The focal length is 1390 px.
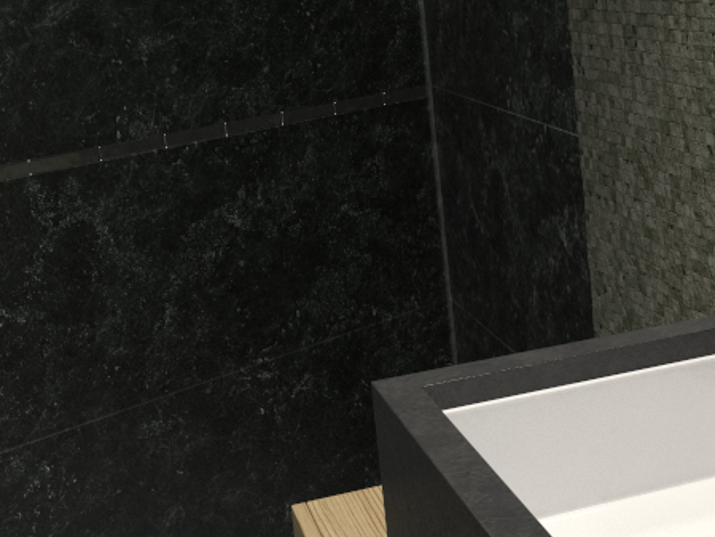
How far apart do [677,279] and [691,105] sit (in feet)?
0.99

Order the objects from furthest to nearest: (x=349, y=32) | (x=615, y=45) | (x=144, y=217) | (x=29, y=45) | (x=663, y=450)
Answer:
(x=349, y=32), (x=144, y=217), (x=29, y=45), (x=615, y=45), (x=663, y=450)

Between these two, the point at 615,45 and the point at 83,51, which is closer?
the point at 615,45

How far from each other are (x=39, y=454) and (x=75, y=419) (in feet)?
0.31

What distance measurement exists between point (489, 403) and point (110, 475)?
1853mm

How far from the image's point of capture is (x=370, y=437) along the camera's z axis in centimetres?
348

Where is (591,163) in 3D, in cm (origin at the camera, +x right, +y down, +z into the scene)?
(41, -18, 243)

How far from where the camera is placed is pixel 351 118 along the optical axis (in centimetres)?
332

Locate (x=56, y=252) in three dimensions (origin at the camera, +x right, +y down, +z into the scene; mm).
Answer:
(-586, -38, 2914)

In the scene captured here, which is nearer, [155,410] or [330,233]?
[155,410]

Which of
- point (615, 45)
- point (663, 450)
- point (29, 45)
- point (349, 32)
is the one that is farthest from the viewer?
point (349, 32)

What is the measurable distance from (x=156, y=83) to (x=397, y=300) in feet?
2.77

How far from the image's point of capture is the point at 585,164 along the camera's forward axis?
8.05ft

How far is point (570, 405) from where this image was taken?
1.35 metres

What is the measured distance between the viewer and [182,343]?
3.12m

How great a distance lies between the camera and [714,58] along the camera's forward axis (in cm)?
188

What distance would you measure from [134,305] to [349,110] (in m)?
0.68

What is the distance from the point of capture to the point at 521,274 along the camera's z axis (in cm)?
295

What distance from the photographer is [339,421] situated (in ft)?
11.2

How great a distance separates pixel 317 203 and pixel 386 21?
1.54 feet

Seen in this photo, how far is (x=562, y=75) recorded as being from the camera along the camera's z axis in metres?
2.50

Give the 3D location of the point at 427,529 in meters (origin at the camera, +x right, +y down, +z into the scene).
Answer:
(0.06, 0.22, 1.20)

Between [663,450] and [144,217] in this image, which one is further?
[144,217]
